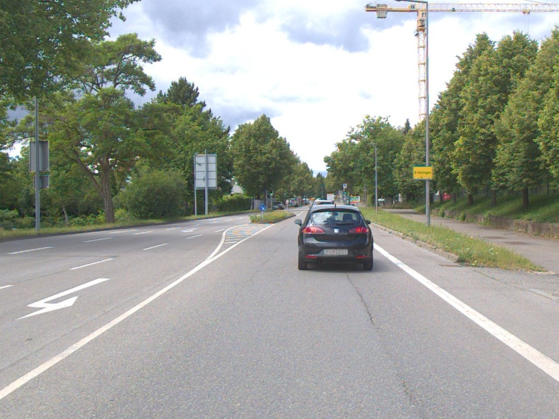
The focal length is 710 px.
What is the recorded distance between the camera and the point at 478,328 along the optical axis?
28.5 ft

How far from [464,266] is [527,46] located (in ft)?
100

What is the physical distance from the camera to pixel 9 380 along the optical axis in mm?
6297

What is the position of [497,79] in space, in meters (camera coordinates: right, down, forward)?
(13.56, -7.70, 43.39)

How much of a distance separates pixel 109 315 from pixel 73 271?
652 cm

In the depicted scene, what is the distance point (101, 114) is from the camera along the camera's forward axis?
4136cm

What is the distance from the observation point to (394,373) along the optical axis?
6.43 metres

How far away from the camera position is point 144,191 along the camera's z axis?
173 feet

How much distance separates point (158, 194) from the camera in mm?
53416

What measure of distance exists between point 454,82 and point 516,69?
410 inches

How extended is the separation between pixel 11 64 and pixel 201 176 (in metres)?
46.4

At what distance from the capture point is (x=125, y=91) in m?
45.5

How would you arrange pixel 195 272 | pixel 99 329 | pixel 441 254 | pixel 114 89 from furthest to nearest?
pixel 114 89 > pixel 441 254 > pixel 195 272 > pixel 99 329

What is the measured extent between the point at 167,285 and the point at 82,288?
4.92ft

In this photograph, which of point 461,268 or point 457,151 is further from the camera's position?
point 457,151

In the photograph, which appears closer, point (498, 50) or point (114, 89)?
point (114, 89)

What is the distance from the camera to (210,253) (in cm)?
2068

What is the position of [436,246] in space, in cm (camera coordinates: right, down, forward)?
(488, 111, 2177)

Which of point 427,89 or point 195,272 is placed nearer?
point 195,272

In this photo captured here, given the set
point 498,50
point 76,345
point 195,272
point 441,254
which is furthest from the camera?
point 498,50

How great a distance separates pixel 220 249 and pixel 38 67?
1247cm

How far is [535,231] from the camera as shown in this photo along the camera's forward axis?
36.9m

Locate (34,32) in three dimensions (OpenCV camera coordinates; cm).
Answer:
(-818, -564, 2425)
